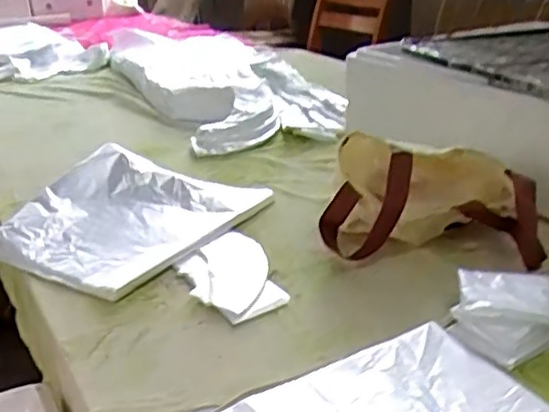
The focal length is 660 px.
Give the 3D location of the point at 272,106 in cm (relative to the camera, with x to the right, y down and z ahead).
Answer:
(-0.4, -19.0, 126.5)

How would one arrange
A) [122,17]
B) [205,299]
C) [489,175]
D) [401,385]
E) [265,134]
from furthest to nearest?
[122,17]
[265,134]
[489,175]
[205,299]
[401,385]

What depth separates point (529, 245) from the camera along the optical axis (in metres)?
0.718

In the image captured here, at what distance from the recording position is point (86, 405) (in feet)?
1.891

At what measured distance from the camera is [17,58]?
1.802 m

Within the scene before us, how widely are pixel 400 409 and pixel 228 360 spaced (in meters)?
0.158

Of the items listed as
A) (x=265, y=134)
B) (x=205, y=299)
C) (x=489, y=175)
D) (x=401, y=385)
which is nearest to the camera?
(x=401, y=385)

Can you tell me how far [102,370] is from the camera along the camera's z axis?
2.006ft

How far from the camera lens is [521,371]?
22.58 inches

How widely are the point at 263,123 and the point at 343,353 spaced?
2.173ft

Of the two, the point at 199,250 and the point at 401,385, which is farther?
the point at 199,250

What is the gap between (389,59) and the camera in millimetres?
1019

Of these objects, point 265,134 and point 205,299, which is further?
point 265,134

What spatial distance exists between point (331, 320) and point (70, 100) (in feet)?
3.548

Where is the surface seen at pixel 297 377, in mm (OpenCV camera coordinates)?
(20, 147, 571)

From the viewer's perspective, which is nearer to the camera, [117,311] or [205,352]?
[205,352]

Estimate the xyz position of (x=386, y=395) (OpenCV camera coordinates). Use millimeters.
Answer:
(92, 156, 548)

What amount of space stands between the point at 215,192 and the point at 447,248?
31.7 centimetres

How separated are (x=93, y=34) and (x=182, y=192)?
6.031ft

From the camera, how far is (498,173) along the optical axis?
0.778 meters

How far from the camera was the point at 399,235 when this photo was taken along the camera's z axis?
73.2 centimetres

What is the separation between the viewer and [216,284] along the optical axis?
2.319ft

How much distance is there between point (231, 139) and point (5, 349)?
2.966 feet
